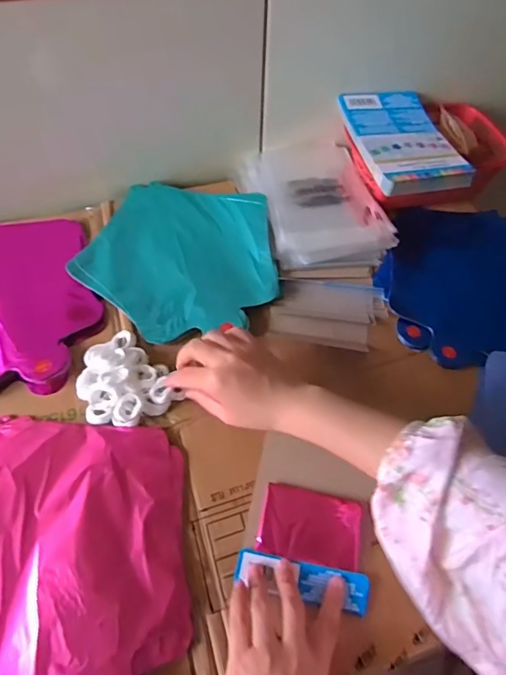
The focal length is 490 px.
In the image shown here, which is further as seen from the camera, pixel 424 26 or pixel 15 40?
pixel 424 26

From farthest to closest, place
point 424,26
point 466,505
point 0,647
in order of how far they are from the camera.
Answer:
point 424,26 > point 0,647 > point 466,505

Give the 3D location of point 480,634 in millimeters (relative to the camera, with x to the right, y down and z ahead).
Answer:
(178, 230, 393)

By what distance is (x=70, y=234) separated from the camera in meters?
0.628

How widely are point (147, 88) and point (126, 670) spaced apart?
25.33 inches

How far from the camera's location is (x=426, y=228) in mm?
641

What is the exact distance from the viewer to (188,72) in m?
0.644

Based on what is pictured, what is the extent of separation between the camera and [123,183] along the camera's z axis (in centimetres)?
67.4

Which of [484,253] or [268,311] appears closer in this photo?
[268,311]

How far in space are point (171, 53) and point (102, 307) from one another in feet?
1.174

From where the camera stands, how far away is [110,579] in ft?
1.411

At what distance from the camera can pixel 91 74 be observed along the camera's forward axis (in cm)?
61.3

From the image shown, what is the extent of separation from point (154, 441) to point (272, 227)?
29.5 cm

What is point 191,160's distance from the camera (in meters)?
0.686

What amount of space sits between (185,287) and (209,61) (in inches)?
12.82

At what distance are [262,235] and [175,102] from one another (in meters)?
0.237

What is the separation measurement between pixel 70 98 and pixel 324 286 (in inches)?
16.18

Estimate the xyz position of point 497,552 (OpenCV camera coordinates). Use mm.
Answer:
(168, 146, 337)

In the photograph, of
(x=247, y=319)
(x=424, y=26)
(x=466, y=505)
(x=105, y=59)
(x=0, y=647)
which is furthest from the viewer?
(x=424, y=26)

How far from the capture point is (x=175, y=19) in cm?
61.4

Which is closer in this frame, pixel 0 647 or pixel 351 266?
pixel 0 647

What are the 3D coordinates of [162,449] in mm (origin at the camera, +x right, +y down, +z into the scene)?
(-87, 107, 487)

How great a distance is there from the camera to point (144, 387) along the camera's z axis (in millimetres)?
512
